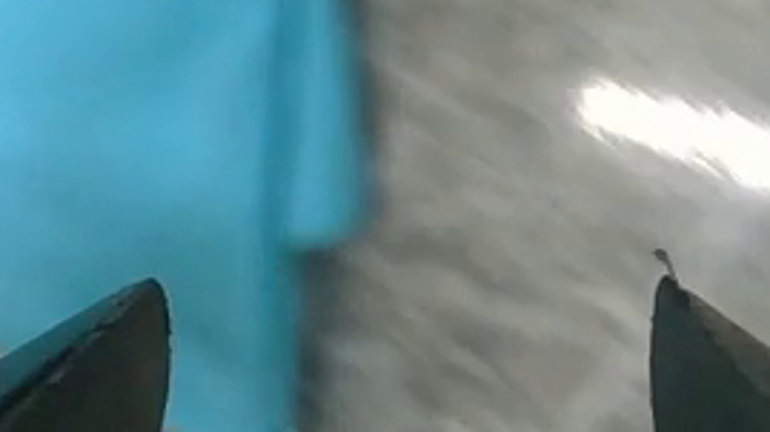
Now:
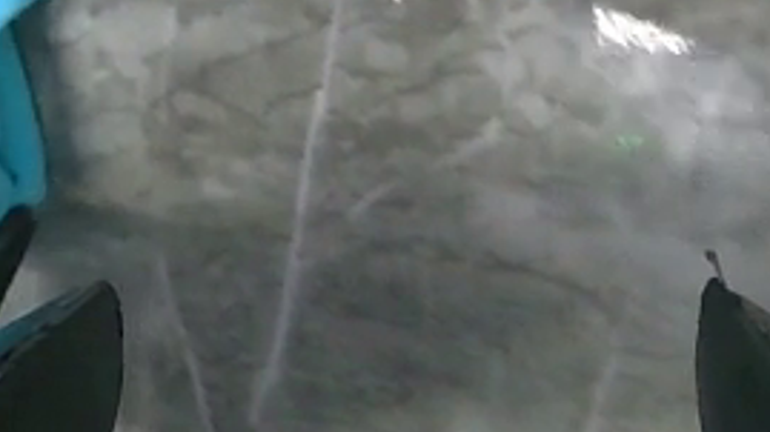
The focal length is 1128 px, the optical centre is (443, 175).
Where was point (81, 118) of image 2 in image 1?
[335, 329]
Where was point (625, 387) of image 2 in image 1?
out of view
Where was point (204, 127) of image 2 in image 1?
[466, 378]
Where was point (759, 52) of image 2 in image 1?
out of view
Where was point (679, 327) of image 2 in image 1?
out of view
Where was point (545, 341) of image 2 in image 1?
out of view
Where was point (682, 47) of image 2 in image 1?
out of view
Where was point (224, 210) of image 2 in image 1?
out of view
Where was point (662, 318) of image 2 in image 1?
out of view
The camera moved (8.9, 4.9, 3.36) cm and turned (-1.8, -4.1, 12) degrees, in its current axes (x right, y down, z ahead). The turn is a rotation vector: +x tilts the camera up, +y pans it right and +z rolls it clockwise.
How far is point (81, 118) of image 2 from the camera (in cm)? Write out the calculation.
Same point in image 1: (335, 329)
Lens distortion: small
With the camera's turn undone = (335, 329) rotated by (1.8, 4.1, -12) degrees = (446, 303)
Shift in x = 446 - 81 = 365 px
Pixels from centre = 446 - 443 = 3 px
Depth = (focal length × move right - pixels from centre × move ahead) / shift = (1128 × 8.9 - 3 × 3.36) / 365 = (10039.2 - 10.08) / 365 = 10029.12 / 365 = 27.5 cm
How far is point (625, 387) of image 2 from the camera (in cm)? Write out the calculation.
Same point in image 1: out of view, so can't triangulate
Depth by eye ≈ 21.8 cm
